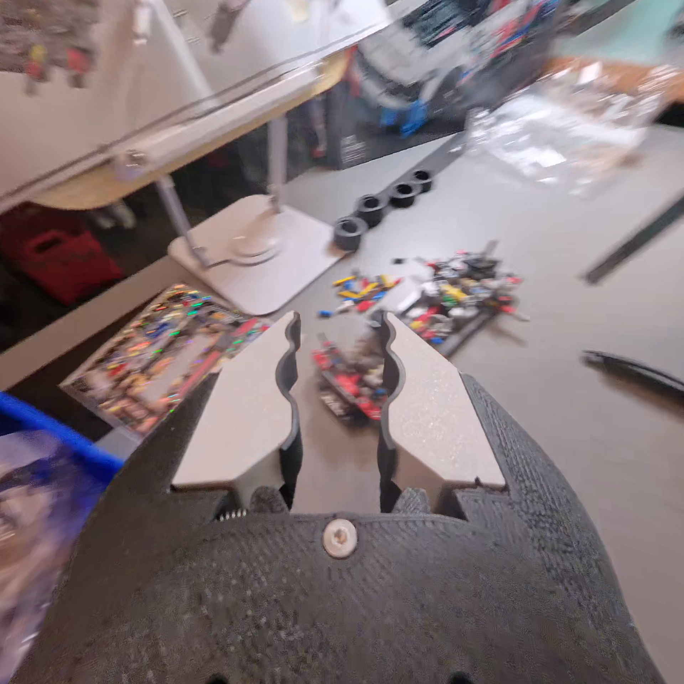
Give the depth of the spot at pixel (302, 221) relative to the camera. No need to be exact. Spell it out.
forty-two centimetres
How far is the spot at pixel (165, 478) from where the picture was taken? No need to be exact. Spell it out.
six centimetres
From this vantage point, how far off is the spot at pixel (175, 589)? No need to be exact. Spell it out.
four centimetres
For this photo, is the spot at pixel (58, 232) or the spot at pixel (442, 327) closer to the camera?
the spot at pixel (442, 327)
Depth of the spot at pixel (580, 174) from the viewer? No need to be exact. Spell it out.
thirty-nine centimetres
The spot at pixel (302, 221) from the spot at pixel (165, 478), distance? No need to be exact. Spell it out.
forty-one centimetres
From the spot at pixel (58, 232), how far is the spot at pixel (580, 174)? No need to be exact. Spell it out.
one hundred eighty-three centimetres
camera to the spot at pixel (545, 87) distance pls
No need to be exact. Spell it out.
forty-seven centimetres
